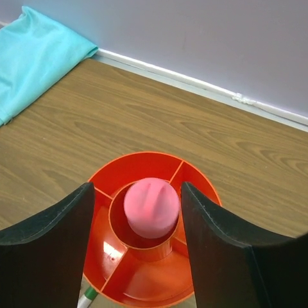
Compute the lateral displacement of the round orange-red organiser at pixel (133,169) from the center of the fingertips. Answer in cm.
Answer:
0.9 cm left
Compute the lateral displacement of the stubby pink highlighter at pixel (151,206) from the center of the fingertips. Answer in cm.
Answer:
1.0 cm right
What distance separates the round orange-red organiser at pixel (133,169) from the camera, in cm?
Answer:
29.5 cm
Along the approach vector, what's the offset from the TCP to the stubby pink highlighter at pixel (151,206), in cm?
Answer:
1.0 cm
